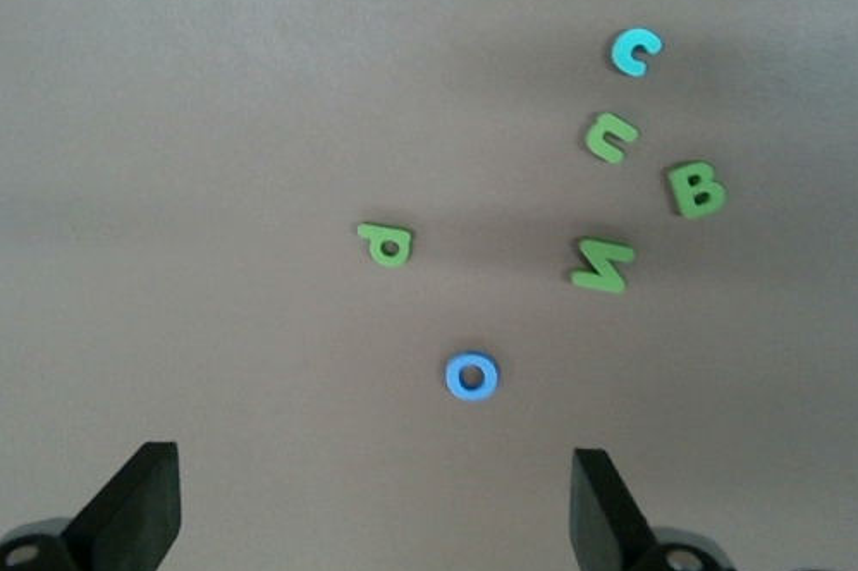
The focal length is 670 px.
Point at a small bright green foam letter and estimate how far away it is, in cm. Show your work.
Location: (609, 126)
Edge pixels: (598, 155), (622, 119)
Span in pixels = √((622 − 598)² + (155 − 119)²) = 43 px
True span ≈ 2.4 cm
Distance = focal length × true span ÷ span in pixels = 670 × 2.4 ÷ 43 = 37.4 cm
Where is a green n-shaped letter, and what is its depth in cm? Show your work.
Location: (597, 251)
Edge pixels: (598, 289), (607, 241)
Span in pixels = √((607 − 598)² + (289 − 241)²) = 49 px
True span ≈ 3.0 cm
Distance = focal length × true span ÷ span in pixels = 670 × 3.0 ÷ 49 = 41.0 cm
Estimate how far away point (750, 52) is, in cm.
36.8
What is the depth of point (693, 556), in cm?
10.2
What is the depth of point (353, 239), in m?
0.415
